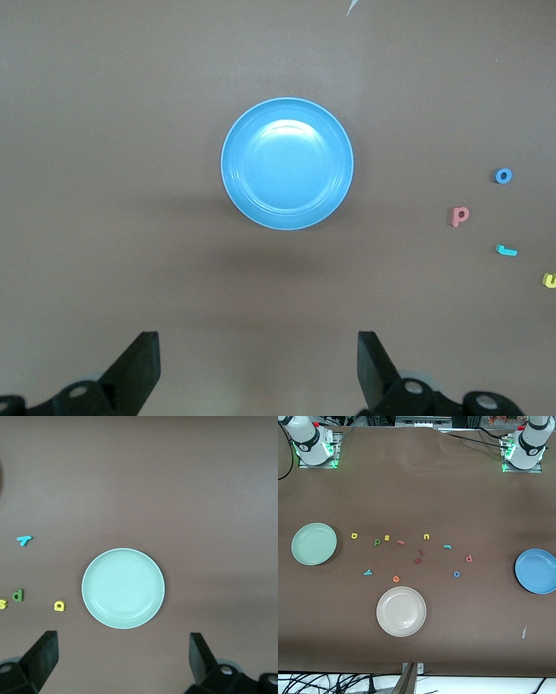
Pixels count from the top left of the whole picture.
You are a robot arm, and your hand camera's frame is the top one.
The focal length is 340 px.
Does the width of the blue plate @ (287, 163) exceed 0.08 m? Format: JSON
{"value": true}
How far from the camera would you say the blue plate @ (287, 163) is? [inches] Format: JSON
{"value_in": 20.5}
